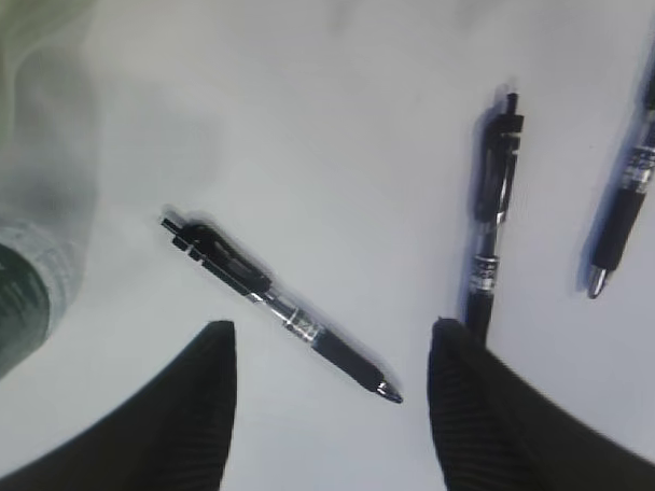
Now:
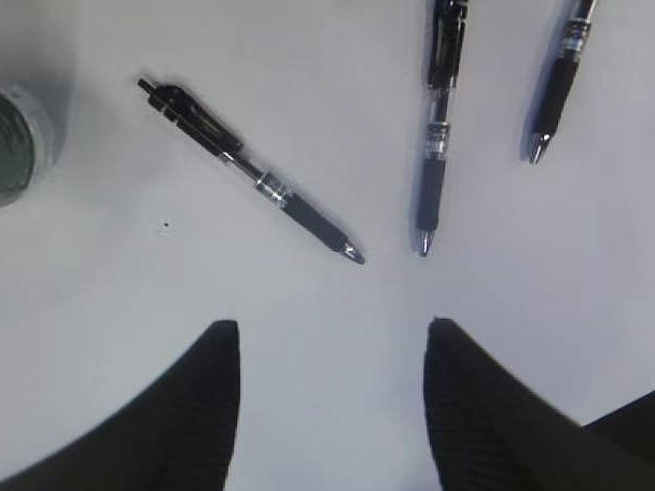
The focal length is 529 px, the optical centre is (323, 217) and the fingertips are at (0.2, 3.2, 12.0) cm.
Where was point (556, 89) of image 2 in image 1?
[618, 221]
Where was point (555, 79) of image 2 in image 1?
[617, 210]
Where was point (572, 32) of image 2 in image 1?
[639, 162]
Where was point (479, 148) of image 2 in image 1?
[530, 281]
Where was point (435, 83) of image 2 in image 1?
[483, 217]
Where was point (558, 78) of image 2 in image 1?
[621, 209]
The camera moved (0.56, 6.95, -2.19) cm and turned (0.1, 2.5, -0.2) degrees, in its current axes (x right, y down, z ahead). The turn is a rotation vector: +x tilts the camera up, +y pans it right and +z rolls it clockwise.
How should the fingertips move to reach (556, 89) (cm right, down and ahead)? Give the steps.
Same point in image 1: (618, 221)
Lens distortion: small
Without the rotation = (618, 221) rotated by (-0.1, -2.5, 0.2) degrees = (588, 223)
Shift in y = 223 − 89 = 134 px
Pixels from centre = 223 − 217 = 6 px
Depth = (focal length × move down − pixels from centre × move ahead) / shift = (529 × 6.95 − 6 × (-2.19)) / 134 = (3676.55 − (-13.14)) / 134 = 3689.69 / 134 = 27.5 cm
Right of the camera = (x − centre x) × depth / focal length = (556 − 323) × 27.5 / 529 = 12.1 cm
Down from the camera = (y − centre y) × depth / focal length = (89 − 217) × 27.5 / 529 = -6.7 cm
From the fingertips = (right, down, depth) − fingertips = (12.1, -6.7, 27.5) − (0.2, 3.2, 12.0) = (11.9, -9.9, 15.5) cm
Between the fingers? no
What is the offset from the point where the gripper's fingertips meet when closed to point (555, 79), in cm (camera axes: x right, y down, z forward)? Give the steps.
Same point in image 1: (617, 210)
Lens distortion: small
Without the rotation = (617, 210) rotated by (-0.1, -2.5, 0.2) degrees = (588, 212)
Shift in y = 212 − 79 = 133 px
Pixels from centre = 212 − 217 = -5 px
Depth = (focal length × move down − pixels from centre × move ahead) / shift = (529 × 6.95 − (-5) × (-2.19)) / 133 = (3676.55 − 10.95) / 133 = 3665.6 / 133 = 27.6 cm
Right of the camera = (x − centre x) × depth / focal length = (555 − 323) × 27.6 / 529 = 12.1 cm
Down from the camera = (y − centre y) × depth / focal length = (79 − 217) × 27.6 / 529 = -7.2 cm
From the fingertips = (right, down, depth) − fingertips = (12.1, -7.2, 27.6) − (0.2, 3.2, 12.0) = (11.9, -10.4, 15.6) cm
Between the fingers? no
